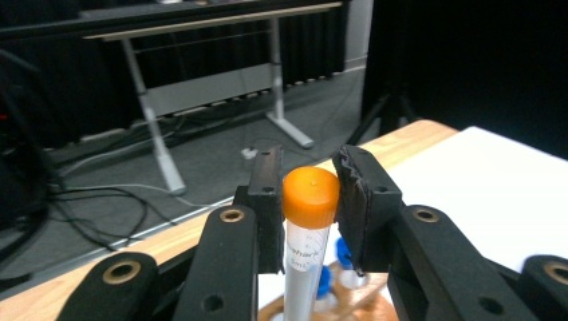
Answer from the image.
Operator: In the actual world, the surface at (478, 67) is how far from the orange-capped tube at (308, 201)?
Robot: About 1.24 m apart.
Operator: Which is nearer to the camera, would you say: the surface at (478, 67) or the orange-capped tube at (308, 201)?
Robot: Should be the orange-capped tube at (308, 201).
Operator: Checking: how far is the surface at (224, 193) from the surface at (228, 63)?
Robot: Roughly 0.99 m.
Operator: What's the range from the camera to the surface at (228, 63)?
Robot: Somewhere near 1.94 m.
